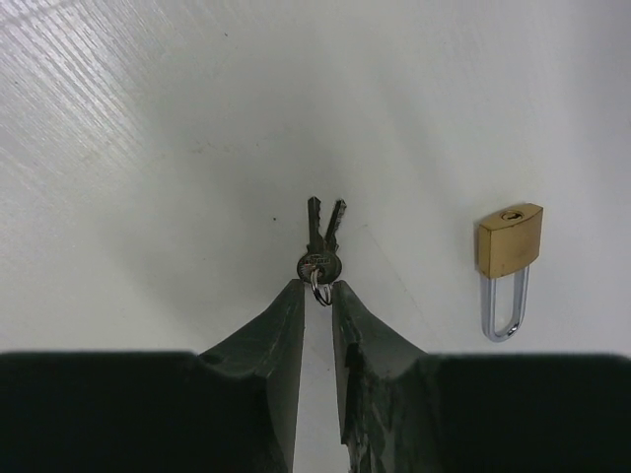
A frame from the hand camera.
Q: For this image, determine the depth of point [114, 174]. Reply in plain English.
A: Approximately 11.7 centimeters.
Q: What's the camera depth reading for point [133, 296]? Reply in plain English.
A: Point [133, 296] sits about 13.1 centimeters away.
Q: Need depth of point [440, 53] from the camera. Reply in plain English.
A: 13.8 centimeters from the camera.
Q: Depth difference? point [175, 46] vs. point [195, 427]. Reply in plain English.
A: Looks like 7.6 centimeters.
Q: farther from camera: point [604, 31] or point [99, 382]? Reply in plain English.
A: It's point [604, 31].
